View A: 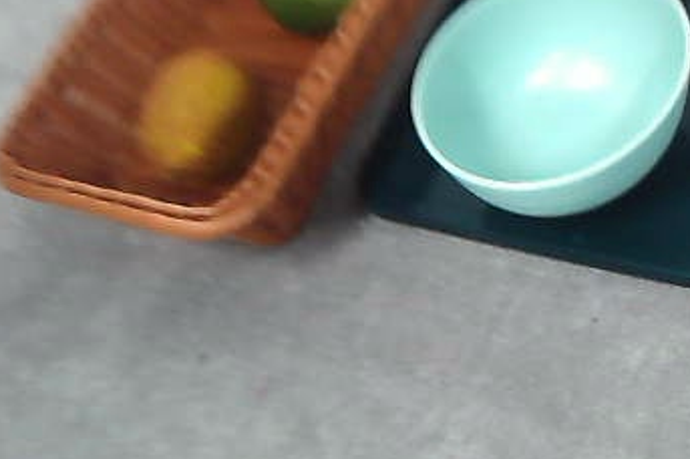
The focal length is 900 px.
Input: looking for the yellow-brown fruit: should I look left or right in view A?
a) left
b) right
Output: a
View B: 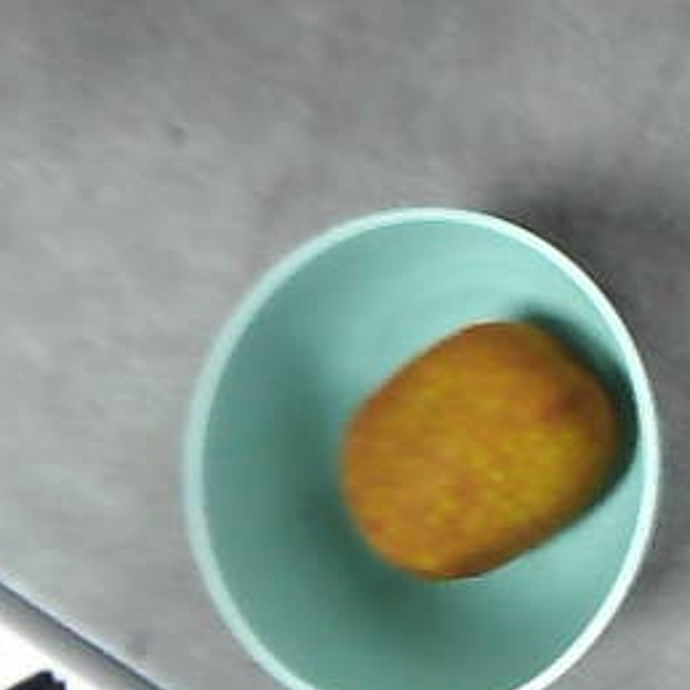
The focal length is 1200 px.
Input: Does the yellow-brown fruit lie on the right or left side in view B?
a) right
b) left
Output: a
